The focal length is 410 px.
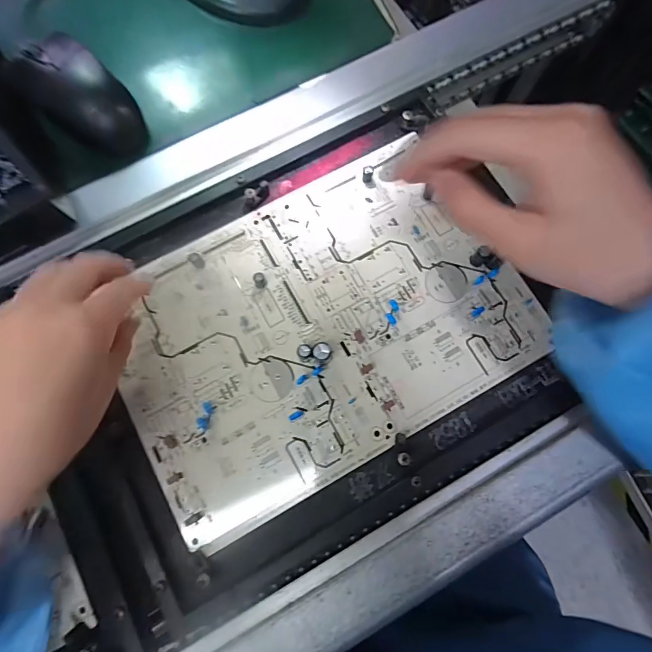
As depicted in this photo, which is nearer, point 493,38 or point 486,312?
point 486,312

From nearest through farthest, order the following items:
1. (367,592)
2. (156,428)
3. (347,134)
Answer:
1. (367,592)
2. (156,428)
3. (347,134)

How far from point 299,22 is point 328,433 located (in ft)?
1.157

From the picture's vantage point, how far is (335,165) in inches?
12.94

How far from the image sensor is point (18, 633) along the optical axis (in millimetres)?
180

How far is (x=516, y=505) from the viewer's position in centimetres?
25.5

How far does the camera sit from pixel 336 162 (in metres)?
0.329

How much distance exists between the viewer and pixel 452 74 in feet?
1.161

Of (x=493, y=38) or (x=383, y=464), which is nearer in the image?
(x=383, y=464)

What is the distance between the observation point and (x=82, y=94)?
1.001ft

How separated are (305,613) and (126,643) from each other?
10.7 cm

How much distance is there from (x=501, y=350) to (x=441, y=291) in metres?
0.058

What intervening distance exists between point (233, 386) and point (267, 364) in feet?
0.090

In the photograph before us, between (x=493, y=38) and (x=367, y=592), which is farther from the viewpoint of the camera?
(x=493, y=38)

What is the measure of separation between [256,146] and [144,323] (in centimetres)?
16.2

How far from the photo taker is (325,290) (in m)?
0.302

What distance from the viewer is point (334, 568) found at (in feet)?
0.831

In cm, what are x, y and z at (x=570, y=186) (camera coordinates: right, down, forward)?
(9.6, -5.5, 16.3)

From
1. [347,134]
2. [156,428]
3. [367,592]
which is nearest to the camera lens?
[367,592]

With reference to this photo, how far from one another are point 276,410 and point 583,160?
8.56 inches

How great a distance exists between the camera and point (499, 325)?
29.7 centimetres

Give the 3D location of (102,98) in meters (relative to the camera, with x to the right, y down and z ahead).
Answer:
(-0.168, -0.171, 0.311)

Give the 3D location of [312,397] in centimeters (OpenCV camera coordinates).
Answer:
(-0.9, 4.9, 28.3)
